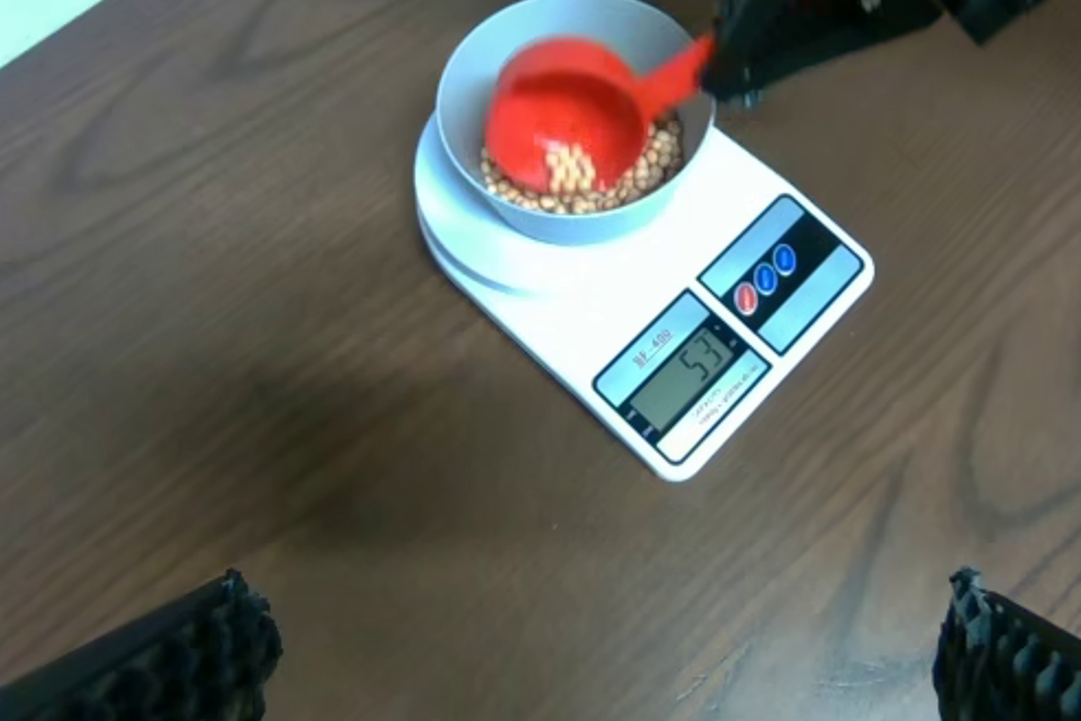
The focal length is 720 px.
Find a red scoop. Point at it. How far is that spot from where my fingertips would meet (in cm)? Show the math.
Where the fingertips would meet: pixel (601, 629), depth ~ 9.5 cm
Red scoop: pixel (572, 97), depth ~ 27.9 cm
Forward = object depth - fingertip depth = 27.9 - 9.5 = 18.4 cm
Right of the fingertips ~ -1.3 cm
Down from the fingertips ~ -14.3 cm
Straight-line distance = sqrt(forward**2 + right**2 + down**2) = sqrt(18.4**2 + (-1.3)**2 + (-14.3)**2) = 23.3 cm
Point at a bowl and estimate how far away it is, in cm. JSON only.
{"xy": [607, 16], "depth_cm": 33.0}
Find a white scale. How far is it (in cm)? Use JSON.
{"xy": [620, 311], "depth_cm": 33.8}
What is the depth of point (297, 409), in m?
0.351
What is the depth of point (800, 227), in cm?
35.5
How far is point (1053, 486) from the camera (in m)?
0.330
